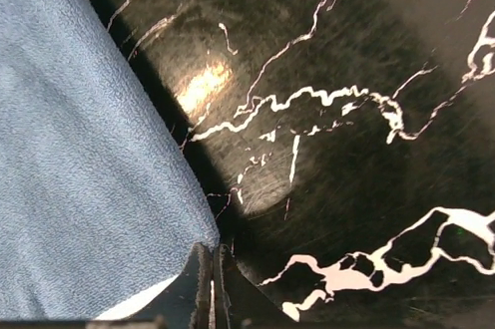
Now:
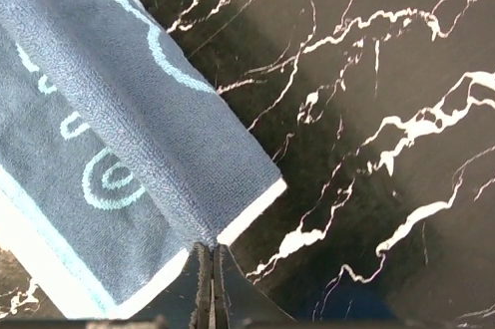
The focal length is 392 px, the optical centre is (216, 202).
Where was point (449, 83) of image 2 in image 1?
[405, 218]
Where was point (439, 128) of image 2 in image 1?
[376, 285]
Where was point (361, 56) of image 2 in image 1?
[271, 156]
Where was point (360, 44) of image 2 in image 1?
[271, 137]
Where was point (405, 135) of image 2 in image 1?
[321, 284]
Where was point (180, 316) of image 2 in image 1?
on the gripper
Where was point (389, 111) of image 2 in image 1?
[302, 245]
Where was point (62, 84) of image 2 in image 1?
out of view
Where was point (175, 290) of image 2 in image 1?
on the gripper
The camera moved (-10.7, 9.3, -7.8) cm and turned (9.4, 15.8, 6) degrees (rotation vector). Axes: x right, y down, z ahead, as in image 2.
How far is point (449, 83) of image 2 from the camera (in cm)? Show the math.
Match in image 1: (405, 218)
Lens distortion: small
Without the rotation = (405, 218) rotated by (-9.4, -15.8, -6) degrees = (290, 266)
Shift in y = 266 − 83 = 183 px
Pixels from centre = 266 − 202 = 64 px
Depth = (focal length × move down − pixels from centre × move ahead) / shift = (392 × 9.3 − 64 × (-7.8)) / 183 = (3645.6 − (-499.2)) / 183 = 4144.8 / 183 = 22.6 cm
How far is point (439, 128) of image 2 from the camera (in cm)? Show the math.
Match in image 1: (376, 285)
Lens distortion: small
Without the rotation = (376, 285) rotated by (-9.4, -15.8, -6) degrees = (275, 335)
Shift in y = 335 − 128 = 207 px
Pixels from centre = 335 − 202 = 133 px
Depth = (focal length × move down − pixels from centre × move ahead) / shift = (392 × 9.3 − 133 × (-7.8)) / 207 = (3645.6 − (-1037.4)) / 207 = 4683 / 207 = 22.6 cm
